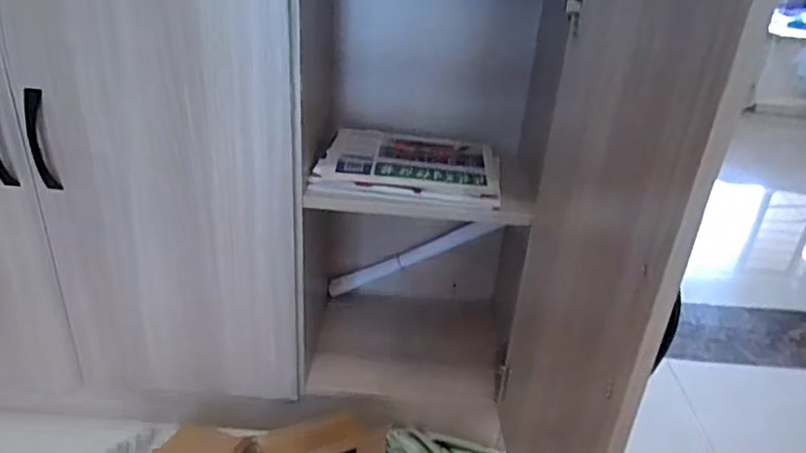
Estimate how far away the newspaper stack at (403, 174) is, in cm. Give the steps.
Endpoints: (312, 166), (500, 187)
Real span ≈ 31.5 cm
Span in the image = √((500 − 312)² + (187 − 166)²) = 189 px
Focal length ≈ 600 px
Distance = focal length × real span ÷ span in the image = 600 × 31.5 ÷ 189 = 100.0 cm
